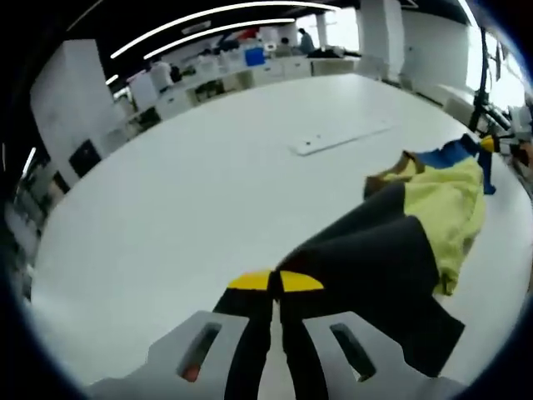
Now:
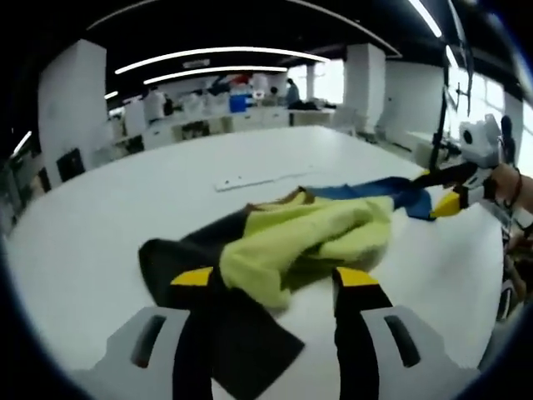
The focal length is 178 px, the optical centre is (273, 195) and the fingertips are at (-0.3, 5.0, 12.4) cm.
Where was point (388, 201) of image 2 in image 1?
[479, 168]
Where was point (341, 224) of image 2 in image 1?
[470, 197]
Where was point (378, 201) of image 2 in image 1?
[475, 168]
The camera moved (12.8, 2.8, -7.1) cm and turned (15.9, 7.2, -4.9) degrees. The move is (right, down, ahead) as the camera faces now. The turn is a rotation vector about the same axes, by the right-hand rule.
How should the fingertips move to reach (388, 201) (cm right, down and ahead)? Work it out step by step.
In image 1: (479, 168)
Lens distortion: too large to triangulate
Depth by eye: about 26.7 cm
Right of the camera: about 20.5 cm
Down from the camera: about 1.0 cm
Offset = (right, down, depth) - fingertips = (20.5, 1.0, 26.7) - (-0.3, 5.0, 12.4) = (20.8, -4.0, 14.3) cm
If I closed now, would that point be between the fingertips? no
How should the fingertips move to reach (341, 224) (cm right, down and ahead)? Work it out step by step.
In image 1: (470, 197)
Lens distortion: too large to triangulate
Depth by eye: about 20.1 cm
Right of the camera: about 8.3 cm
Down from the camera: about 3.5 cm
Offset = (right, down, depth) - fingertips = (8.3, 3.5, 20.1) - (-0.3, 5.0, 12.4) = (8.6, -1.5, 7.7) cm
If I closed now, would that point be between the fingertips? no
